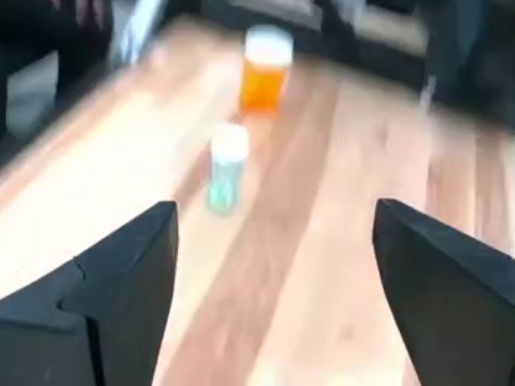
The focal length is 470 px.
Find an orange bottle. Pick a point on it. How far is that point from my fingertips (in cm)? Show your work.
Where the fingertips would meet: at (280, 219), depth ≈ 10.9 cm
Orange bottle: at (267, 44), depth ≈ 45.1 cm
Forward = object depth − fingertip depth = 45.1 − 10.9 = 34.2 cm
Right of the fingertips ≈ 2.1 cm
Down from the fingertips ≈ -11.0 cm
Distance = √(forward² + right² + down²) = √(34.2² + 2.1² + (-11.0)²) = 36.0 cm
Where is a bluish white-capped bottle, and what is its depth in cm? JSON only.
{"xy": [232, 137], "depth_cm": 34.8}
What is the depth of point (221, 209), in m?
0.376
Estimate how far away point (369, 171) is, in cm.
43.5
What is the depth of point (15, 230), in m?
0.334
